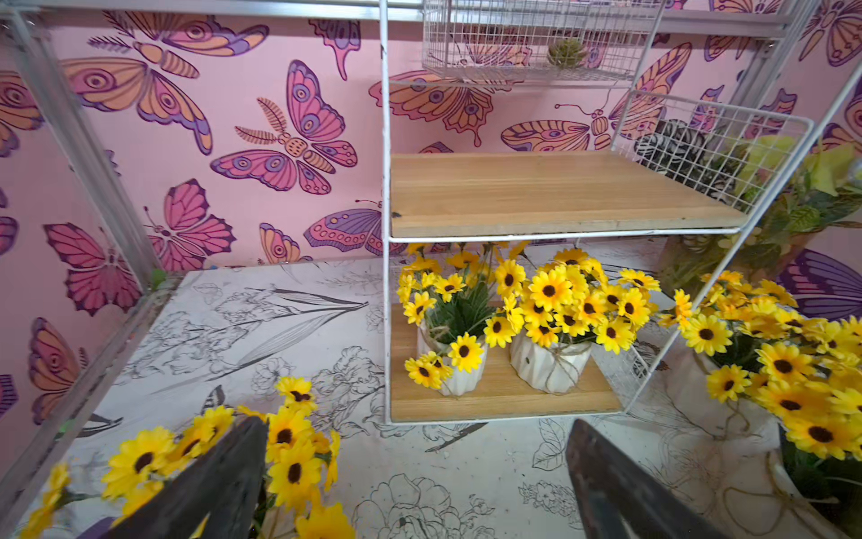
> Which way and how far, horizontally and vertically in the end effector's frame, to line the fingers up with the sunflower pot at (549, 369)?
0.163 m to the right; 0.187 m down.
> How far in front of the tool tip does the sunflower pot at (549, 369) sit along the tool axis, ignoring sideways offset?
~0.213 m.
